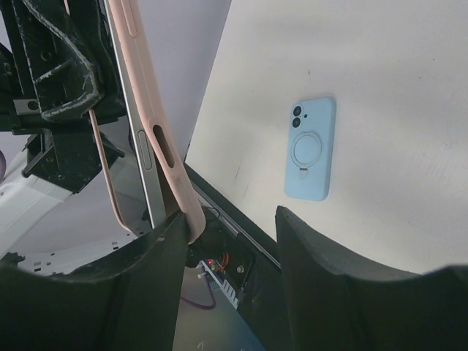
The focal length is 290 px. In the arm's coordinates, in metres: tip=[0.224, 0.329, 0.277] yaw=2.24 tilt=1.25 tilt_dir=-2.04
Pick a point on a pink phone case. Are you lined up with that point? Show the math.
Pink phone case: at (153, 116)
Where the gripper would land if it went straight down: (419, 218)
Error right in the picture ≈ 0.007 m (measured parallel to the ground, though from here the point appears left of the landing spot)
Error up in the picture ≈ 0.039 m
Picture right, in the arm's axes = (cos(yaw), sin(yaw)) = (cos(2.24), sin(2.24)) = (-0.620, 0.784)
Picture up, in the arm's axes = (-sin(yaw), cos(yaw)) = (-0.784, -0.620)
Move = error right × picture right + error up × picture up = 0.007 × (-0.620, 0.784) + 0.039 × (-0.784, -0.620) = (-0.035, -0.019) m
Goal = tip + move = (0.224, 0.329) + (-0.035, -0.019) = (0.189, 0.310) m
Length of the move = √((-0.035)² + (-0.019)²) = 0.040 m
Lined up (within 0.02 m)? 0.040 ≥ 0.02, so no
